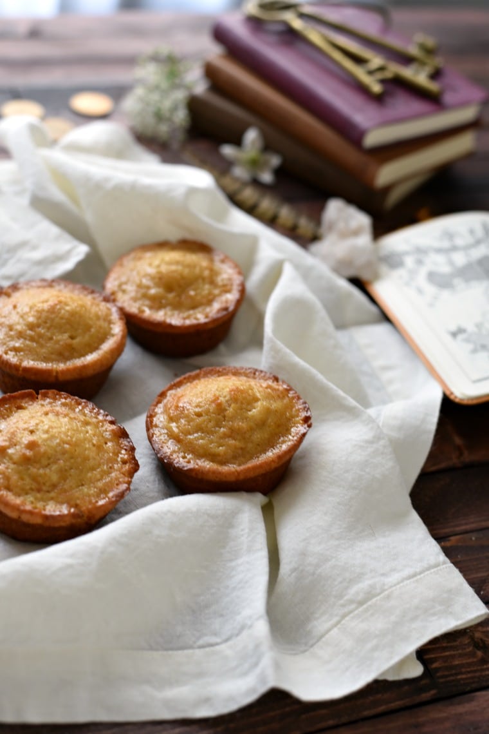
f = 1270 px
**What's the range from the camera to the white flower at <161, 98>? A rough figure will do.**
79 cm

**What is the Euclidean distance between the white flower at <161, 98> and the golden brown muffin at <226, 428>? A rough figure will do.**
29 cm

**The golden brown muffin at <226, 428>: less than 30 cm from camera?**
no

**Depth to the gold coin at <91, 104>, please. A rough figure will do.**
80 cm

